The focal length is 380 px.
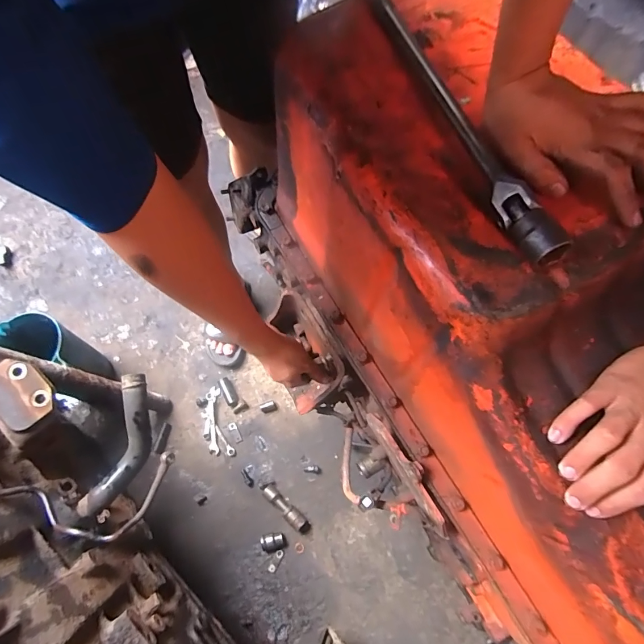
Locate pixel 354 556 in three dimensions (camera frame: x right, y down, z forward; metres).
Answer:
(0.079, 0.592, 0.919)

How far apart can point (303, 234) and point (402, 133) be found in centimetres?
23.5

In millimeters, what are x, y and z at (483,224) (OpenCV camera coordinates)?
(137, -83, 340)

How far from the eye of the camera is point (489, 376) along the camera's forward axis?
1.115ft

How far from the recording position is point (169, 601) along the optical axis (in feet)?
2.174

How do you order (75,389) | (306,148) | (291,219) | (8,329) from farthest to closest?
(75,389) → (8,329) → (291,219) → (306,148)

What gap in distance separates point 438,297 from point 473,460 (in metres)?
0.196

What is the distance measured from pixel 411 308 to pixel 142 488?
94.5 cm

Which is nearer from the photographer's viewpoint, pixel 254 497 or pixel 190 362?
pixel 254 497

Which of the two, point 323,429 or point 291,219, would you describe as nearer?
point 291,219

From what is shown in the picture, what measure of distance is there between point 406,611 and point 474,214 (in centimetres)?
95.6

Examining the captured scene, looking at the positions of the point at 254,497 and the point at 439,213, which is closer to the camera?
the point at 439,213

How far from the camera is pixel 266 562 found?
0.913 meters

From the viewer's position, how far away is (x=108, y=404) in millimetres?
1068

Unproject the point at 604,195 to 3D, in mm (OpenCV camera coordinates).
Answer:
(232, -103, 333)

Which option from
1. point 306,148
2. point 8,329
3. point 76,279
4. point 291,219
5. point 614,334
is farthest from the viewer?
point 76,279

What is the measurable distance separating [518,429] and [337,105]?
0.351 meters

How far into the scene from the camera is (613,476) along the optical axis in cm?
30.6

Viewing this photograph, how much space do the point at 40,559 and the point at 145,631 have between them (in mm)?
193

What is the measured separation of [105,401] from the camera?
1.065m

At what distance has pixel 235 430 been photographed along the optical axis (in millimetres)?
1026

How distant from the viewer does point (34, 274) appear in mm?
1221

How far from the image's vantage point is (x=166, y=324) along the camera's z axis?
3.770ft
